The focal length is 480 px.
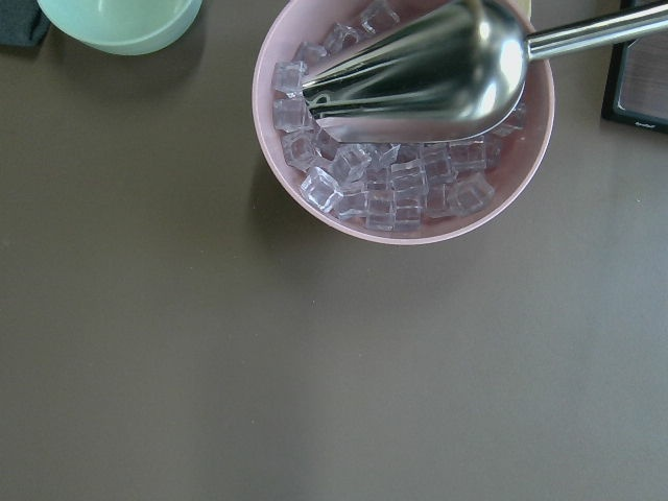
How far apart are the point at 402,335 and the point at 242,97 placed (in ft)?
0.806

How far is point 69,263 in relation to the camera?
0.407 m

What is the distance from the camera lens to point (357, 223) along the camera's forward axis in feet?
1.161

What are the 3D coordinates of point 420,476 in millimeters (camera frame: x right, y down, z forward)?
(68, 183, 388)

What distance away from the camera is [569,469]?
387mm

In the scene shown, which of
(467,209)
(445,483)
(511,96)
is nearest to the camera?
(511,96)

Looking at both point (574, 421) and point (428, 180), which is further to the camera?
point (574, 421)

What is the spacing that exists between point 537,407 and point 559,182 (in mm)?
188

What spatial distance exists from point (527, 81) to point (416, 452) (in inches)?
11.50

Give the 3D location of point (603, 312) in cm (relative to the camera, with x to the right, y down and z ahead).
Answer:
(22.2, 5.3, 39.9)

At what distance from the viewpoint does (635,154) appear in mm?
411

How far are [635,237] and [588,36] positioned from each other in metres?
0.186

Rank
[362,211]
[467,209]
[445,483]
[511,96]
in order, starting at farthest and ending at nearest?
[445,483] > [362,211] > [467,209] > [511,96]

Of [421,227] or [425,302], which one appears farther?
[425,302]

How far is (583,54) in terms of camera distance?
0.421 metres

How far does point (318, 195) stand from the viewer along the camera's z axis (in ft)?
1.116

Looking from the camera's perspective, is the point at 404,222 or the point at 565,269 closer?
the point at 404,222

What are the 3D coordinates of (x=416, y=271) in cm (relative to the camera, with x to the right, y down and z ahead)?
(6.8, 1.9, 40.4)

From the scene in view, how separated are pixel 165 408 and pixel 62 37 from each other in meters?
0.337

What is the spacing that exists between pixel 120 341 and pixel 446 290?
10.79 inches

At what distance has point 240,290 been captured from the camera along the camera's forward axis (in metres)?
0.404

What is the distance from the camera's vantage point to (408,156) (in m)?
0.354

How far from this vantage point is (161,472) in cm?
39.0
